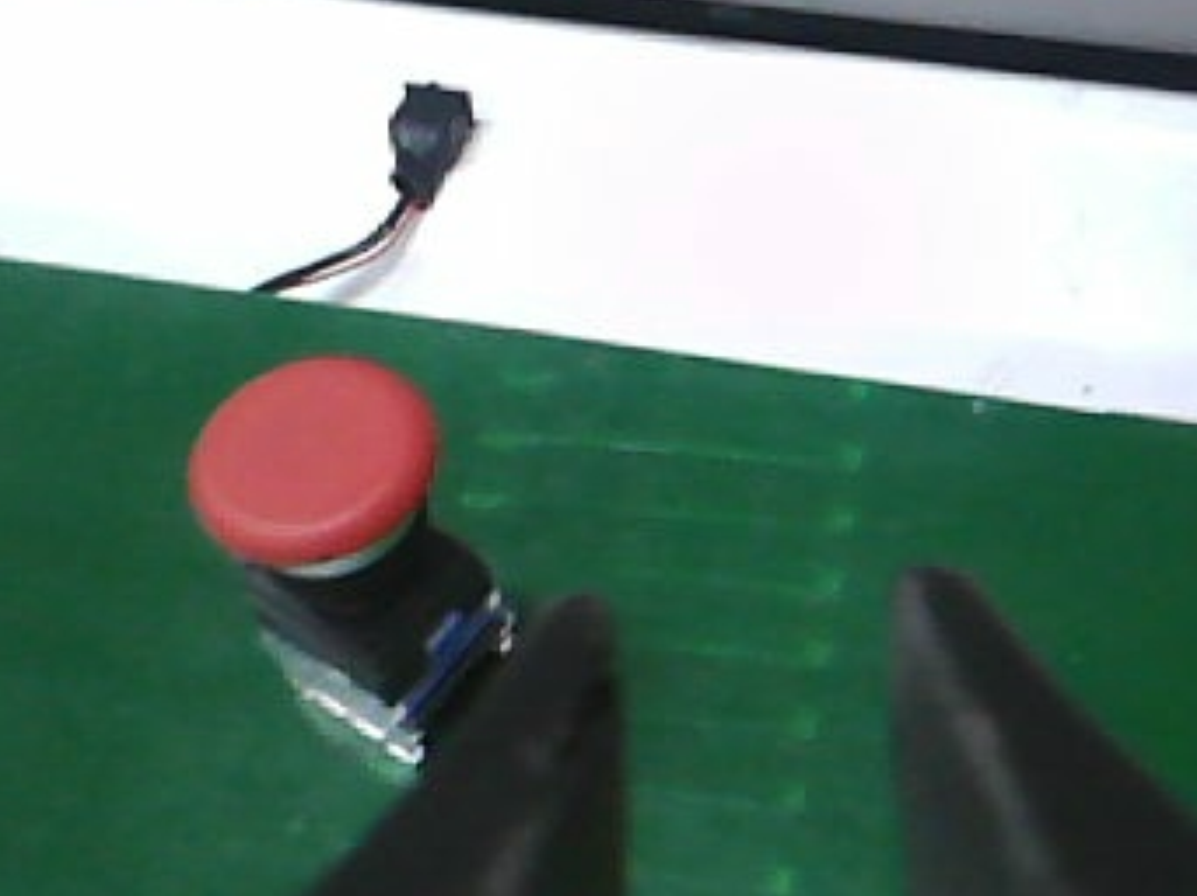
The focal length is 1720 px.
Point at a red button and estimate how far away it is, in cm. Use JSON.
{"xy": [316, 460], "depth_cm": 26.0}
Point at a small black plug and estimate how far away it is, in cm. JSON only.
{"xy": [435, 127], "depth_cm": 49.6}
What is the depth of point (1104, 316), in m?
0.459
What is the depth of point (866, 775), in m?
0.306
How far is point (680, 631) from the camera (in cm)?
32.4
